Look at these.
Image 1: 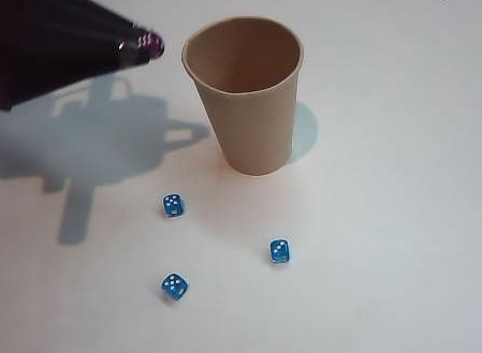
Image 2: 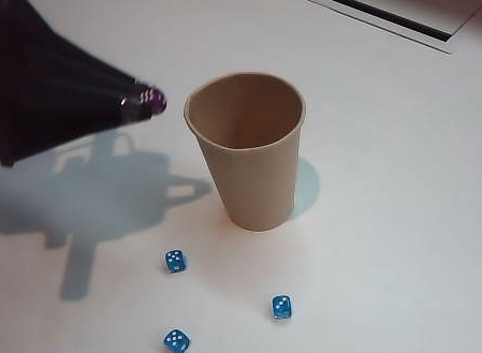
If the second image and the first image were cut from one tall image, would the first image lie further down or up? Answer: down
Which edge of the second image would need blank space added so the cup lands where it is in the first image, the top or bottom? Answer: bottom
